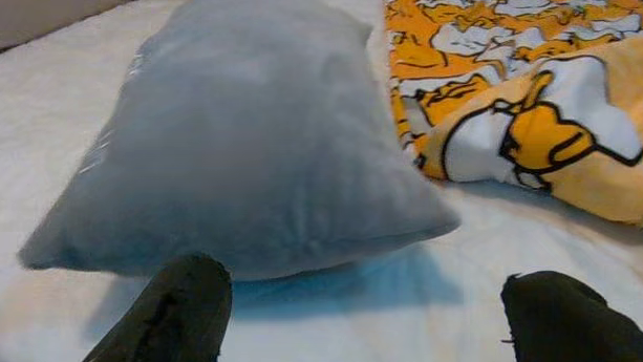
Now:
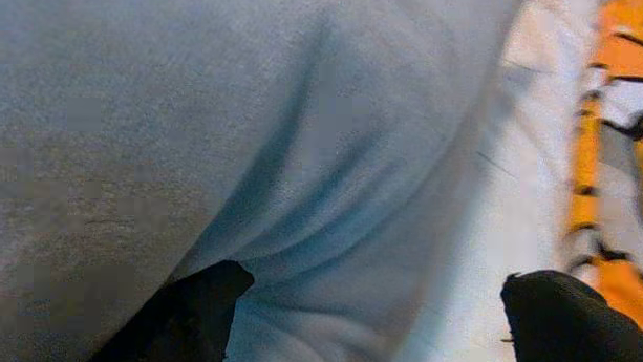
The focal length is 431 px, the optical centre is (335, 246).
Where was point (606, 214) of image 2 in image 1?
[413, 125]
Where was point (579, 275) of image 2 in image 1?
[407, 147]
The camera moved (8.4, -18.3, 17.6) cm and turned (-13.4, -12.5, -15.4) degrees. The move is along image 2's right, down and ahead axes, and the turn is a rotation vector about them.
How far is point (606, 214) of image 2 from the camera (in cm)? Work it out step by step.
Match in image 1: (413, 125)
Lens distortion: small
Corrected for the turn = (413, 125) rotated by (13.4, 12.5, 15.4) degrees = (580, 37)
Shift in y = 37 − 214 = -177 px
Pixels from centre = 37 − 246 = -209 px
Depth = (focal length × move down − pixels from centre × move ahead) / shift = (431 × (-18.3) − (-209) × 17.6) / (-177) = (-7887.3 − (-3678.4)) / (-177) = -4208.9 / (-177) = 23.8 cm
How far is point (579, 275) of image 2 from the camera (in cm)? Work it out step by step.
Match in image 1: (407, 147)
Lens distortion: small
Corrected for the turn = (407, 147) rotated by (13.4, 12.5, 15.4) degrees = (562, 63)
Shift in y = 63 − 275 = -212 px
Pixels from centre = 63 − 246 = -183 px
Depth = (focal length × move down − pixels from centre × move ahead) / shift = (431 × (-18.3) − (-183) × 17.6) / (-212) = (-7887.3 − (-3220.8)) / (-212) = -4666.5 / (-212) = 22.0 cm
